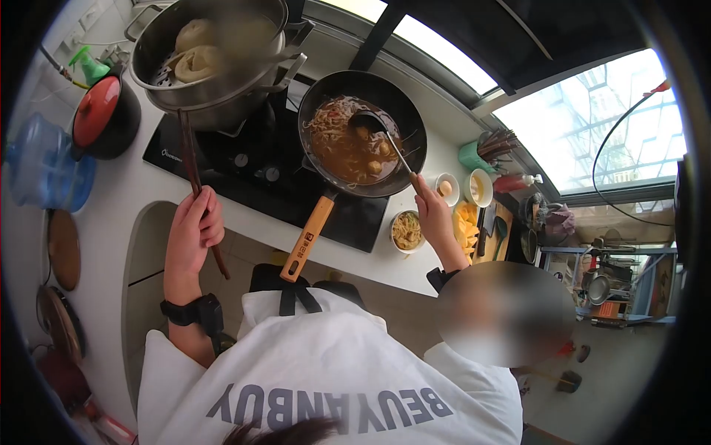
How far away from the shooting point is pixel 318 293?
0.484 m

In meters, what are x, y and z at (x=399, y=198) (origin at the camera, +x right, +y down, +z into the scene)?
(0.171, -0.041, 0.699)

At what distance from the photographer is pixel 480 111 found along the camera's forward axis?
57.8 cm

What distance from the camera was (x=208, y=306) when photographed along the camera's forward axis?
24.8 cm

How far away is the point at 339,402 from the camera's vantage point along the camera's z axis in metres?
0.180

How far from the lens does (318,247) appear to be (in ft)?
1.971

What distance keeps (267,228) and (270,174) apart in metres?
0.140

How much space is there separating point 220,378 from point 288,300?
0.912ft

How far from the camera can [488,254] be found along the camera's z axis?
2.602ft

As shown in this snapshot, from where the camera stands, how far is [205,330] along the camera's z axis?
260 millimetres

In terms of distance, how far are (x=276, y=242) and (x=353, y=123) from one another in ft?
1.186

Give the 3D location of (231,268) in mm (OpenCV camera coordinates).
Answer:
(-663, 330, 1182)

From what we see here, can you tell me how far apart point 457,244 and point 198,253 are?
44.4 cm

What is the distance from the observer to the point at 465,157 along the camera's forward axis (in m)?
0.743

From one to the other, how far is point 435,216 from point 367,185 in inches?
7.67

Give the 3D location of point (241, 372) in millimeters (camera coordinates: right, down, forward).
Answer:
(-118, 183, 192)

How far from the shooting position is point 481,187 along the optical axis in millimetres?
761
